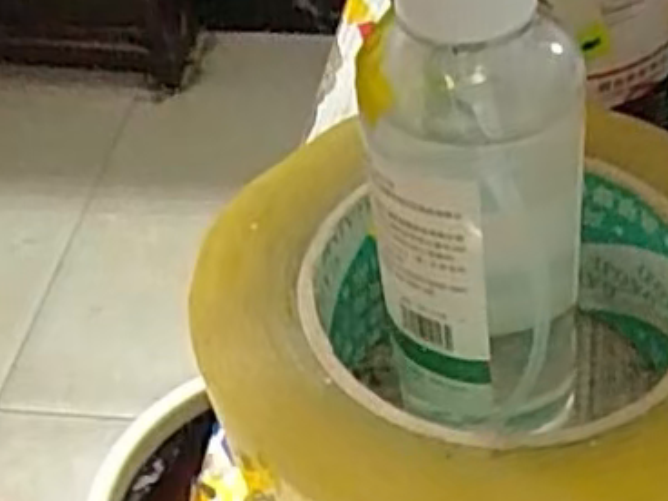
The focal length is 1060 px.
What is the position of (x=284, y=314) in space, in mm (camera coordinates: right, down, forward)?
(-10, 13, 215)

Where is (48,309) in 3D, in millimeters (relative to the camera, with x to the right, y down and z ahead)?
(-341, 76, 1368)

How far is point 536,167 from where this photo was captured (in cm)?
19.3

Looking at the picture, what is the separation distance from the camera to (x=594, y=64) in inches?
10.40

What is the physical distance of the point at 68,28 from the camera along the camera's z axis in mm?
1508

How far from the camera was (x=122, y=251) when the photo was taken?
136.0cm

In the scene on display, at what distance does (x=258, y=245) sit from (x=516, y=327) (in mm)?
56

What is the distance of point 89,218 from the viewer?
1.39 meters

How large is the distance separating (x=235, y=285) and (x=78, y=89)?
1.46m

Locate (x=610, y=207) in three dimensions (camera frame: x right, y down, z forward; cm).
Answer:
(6.2, -1.0, 23.6)

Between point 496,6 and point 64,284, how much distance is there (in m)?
1.25

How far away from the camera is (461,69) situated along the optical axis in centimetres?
18.3

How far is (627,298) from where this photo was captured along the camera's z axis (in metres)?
0.25

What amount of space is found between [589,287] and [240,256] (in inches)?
3.46

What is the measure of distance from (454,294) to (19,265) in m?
1.24

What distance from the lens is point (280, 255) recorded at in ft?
0.74

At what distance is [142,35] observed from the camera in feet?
4.97
